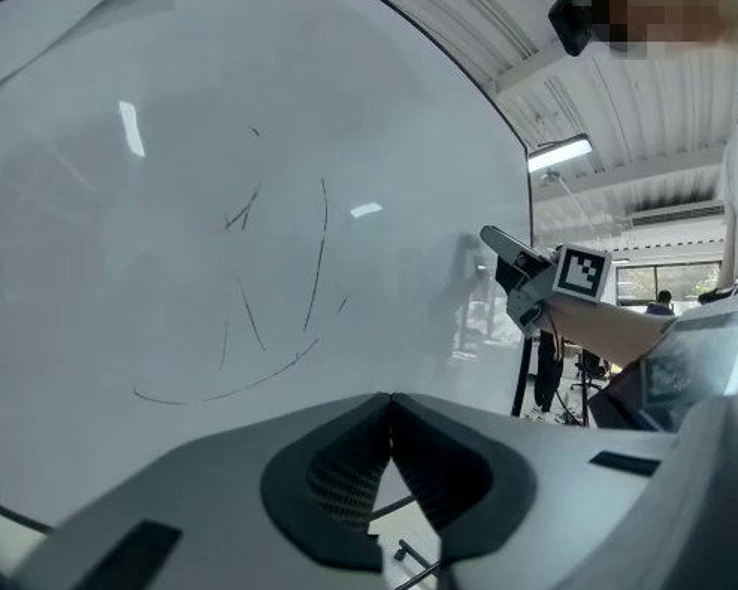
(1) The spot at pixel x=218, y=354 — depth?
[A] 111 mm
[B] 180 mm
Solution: B
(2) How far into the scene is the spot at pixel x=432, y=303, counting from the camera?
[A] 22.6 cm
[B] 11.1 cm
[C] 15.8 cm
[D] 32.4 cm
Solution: D
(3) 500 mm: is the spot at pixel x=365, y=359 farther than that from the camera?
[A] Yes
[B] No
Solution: B
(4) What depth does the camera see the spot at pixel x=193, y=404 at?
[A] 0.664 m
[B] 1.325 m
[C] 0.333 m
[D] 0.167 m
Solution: D
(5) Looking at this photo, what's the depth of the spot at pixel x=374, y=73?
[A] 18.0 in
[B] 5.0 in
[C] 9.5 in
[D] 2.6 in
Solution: C
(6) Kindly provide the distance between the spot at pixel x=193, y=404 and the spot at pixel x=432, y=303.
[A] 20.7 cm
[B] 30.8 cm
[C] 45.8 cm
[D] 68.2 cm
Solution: B
